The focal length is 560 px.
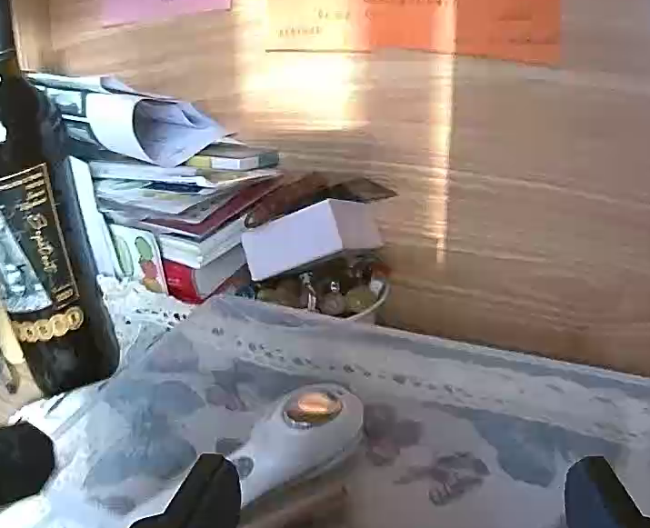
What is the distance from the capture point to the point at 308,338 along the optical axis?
343mm

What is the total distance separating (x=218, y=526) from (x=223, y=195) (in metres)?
0.279

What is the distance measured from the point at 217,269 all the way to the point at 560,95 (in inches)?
9.75

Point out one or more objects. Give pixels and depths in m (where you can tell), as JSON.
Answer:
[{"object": "dark wine bottle", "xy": [38, 244], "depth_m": 0.319}, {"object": "clear plastic box", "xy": [461, 366]}]

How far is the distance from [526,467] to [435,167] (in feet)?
0.664

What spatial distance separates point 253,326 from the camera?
1.154 ft

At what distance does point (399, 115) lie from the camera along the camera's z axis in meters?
0.367

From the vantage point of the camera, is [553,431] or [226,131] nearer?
[553,431]

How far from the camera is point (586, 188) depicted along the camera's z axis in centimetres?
32.6

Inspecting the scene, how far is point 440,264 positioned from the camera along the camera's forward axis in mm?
395

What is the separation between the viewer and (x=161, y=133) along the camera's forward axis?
0.391 metres

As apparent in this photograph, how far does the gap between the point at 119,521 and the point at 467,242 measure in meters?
0.281

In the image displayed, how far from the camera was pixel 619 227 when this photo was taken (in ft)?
1.061

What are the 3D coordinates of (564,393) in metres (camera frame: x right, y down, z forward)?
(0.144, 0.077, 0.312)

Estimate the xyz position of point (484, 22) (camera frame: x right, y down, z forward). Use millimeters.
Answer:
(93, -152, 315)

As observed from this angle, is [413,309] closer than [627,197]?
No

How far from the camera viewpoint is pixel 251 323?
0.352m
